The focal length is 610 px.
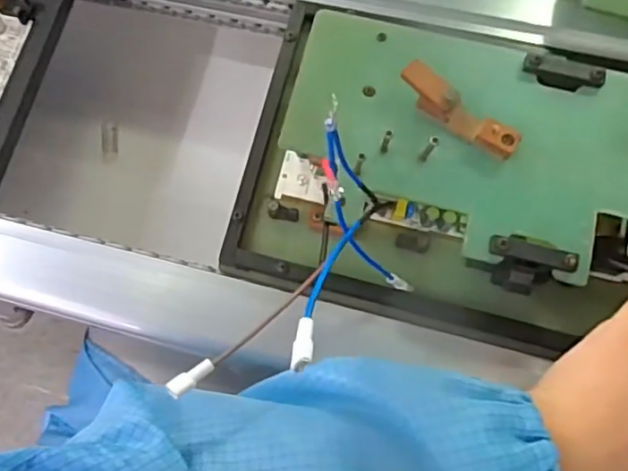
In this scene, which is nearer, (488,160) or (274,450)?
(274,450)

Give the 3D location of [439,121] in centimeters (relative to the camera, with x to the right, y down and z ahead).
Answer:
(7.0, -6.6, 36.7)

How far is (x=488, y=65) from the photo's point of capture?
14.97 inches

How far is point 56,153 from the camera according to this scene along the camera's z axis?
1.650ft

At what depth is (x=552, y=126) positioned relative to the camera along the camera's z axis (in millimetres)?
380

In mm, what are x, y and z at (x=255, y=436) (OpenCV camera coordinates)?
(-28, 91, 278)

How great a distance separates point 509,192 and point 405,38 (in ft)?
0.37

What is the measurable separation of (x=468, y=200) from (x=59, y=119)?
349 millimetres

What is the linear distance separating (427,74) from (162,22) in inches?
11.37

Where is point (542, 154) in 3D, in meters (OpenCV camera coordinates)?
(0.129, -0.047, 0.374)

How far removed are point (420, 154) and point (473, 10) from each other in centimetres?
14.6

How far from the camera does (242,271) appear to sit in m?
0.39

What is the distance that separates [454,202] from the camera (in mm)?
361

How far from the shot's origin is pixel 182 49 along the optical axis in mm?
543

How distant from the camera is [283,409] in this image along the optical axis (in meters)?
0.29

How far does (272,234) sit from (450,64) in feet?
0.49

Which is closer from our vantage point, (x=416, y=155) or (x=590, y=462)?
(x=590, y=462)

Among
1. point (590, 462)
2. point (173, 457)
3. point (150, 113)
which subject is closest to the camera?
point (173, 457)

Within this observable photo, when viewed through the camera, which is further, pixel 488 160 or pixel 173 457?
pixel 488 160

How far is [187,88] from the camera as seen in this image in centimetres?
53.9

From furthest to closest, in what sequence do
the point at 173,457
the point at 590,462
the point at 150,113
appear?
the point at 150,113 → the point at 590,462 → the point at 173,457

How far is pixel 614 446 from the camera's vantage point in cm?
28.8

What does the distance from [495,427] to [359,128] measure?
18.0cm
